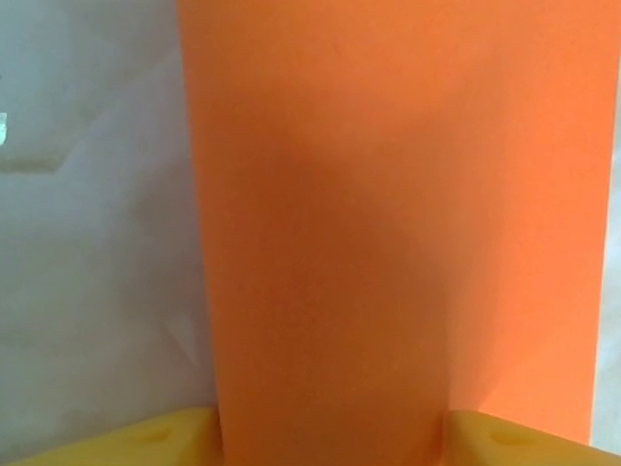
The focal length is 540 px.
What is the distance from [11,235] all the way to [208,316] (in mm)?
31

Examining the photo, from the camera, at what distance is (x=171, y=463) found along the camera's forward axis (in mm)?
71

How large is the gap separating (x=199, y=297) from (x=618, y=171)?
88 millimetres

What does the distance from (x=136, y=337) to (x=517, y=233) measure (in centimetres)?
6.7

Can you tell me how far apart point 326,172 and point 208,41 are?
0.075ft

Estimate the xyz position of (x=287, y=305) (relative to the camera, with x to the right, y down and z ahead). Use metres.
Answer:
(-0.003, 0.011, 0.079)

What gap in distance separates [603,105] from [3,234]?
4.01 inches

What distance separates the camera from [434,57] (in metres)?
0.078

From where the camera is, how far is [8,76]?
0.071m

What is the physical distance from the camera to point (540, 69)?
8.8cm

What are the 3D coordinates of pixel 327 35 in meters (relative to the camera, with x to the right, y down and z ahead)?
(0.002, -0.026, 0.071)

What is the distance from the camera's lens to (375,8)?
7.3cm

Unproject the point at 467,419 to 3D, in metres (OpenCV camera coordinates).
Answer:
(0.025, 0.029, 0.084)

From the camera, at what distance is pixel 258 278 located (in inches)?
3.05

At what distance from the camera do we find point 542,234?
9.8cm

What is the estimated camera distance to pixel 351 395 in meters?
0.085

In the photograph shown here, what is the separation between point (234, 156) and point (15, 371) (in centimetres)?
4.7

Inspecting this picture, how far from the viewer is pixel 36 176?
75 mm
